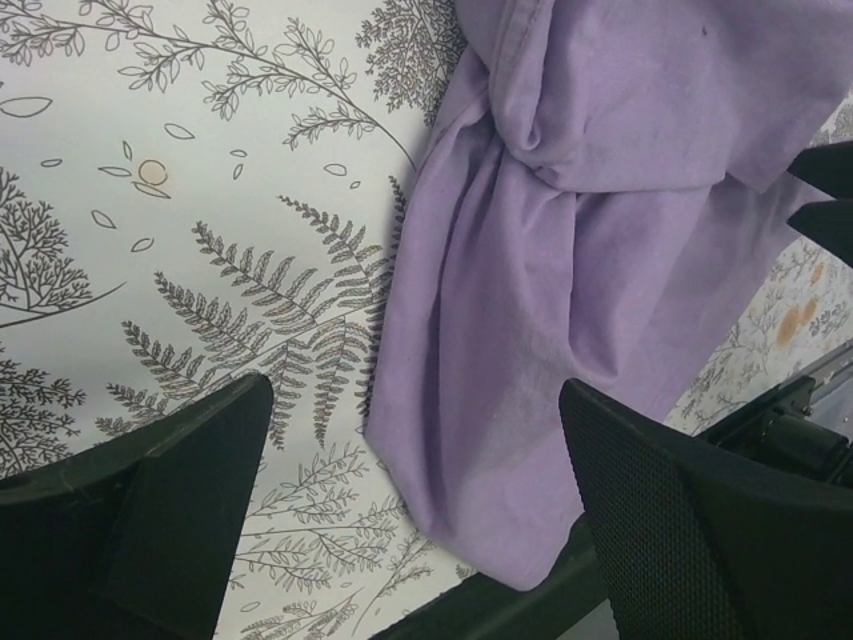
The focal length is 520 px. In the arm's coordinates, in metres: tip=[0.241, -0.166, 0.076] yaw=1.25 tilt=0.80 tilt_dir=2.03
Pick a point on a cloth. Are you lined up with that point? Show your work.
Cloth: pixel (605, 196)
Where the gripper would land if lowered vertically: (316, 326)
Gap right in the picture ≈ 0.123 m
Gap up in the picture ≈ 0.043 m
Picture right, in the arm's axes = (cos(yaw), sin(yaw)) = (cos(1.25), sin(1.25)) = (0.315, 0.949)
Picture up, in the arm's axes = (-sin(yaw), cos(yaw)) = (-0.949, 0.315)
Move = gap right × picture right + gap up × picture up = 0.123 × (0.315, 0.949) + 0.043 × (-0.949, 0.315) = (-0.002, 0.130) m
New position = tip + move = (0.241, -0.166) + (-0.002, 0.130) = (0.239, -0.036) m
Length of the move = √((-0.002)² + 0.130²) = 0.130 m
Lined up (within 0.02 m)? 0.130 ≥ 0.02, so no
